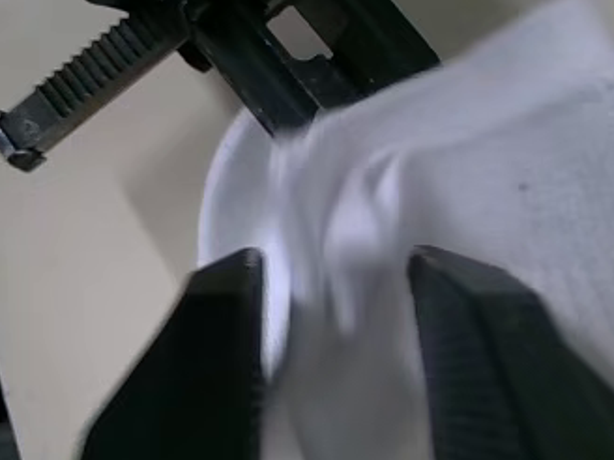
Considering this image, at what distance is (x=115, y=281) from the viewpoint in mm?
177

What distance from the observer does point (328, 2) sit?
12.7 cm

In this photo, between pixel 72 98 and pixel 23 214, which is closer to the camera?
pixel 72 98

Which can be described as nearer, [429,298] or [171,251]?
[429,298]

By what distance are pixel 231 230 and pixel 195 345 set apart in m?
0.05

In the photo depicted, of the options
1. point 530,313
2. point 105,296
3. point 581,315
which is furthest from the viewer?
point 105,296

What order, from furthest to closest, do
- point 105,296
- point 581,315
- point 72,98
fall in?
point 105,296 > point 72,98 > point 581,315

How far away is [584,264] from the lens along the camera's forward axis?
4.30 inches

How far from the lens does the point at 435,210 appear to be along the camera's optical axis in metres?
0.11

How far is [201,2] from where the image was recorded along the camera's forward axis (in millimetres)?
127

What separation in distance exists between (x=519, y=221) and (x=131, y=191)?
0.350 ft

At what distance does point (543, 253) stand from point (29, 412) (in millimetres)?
124

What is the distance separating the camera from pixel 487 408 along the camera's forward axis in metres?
0.07

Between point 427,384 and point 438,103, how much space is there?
0.157ft

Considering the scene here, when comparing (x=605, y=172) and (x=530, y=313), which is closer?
(x=530, y=313)

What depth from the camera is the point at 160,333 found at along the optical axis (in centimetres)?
7.7

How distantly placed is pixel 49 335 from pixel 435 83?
114mm

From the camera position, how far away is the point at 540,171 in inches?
4.55

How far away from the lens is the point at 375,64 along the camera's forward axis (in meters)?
0.12

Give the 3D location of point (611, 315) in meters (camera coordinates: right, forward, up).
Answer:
(0.043, 0.105, -0.012)

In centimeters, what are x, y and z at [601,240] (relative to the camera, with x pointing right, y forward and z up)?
(4.4, 11.1, -0.1)

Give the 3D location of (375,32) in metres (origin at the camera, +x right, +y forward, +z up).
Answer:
(0.012, 0.124, 0.034)
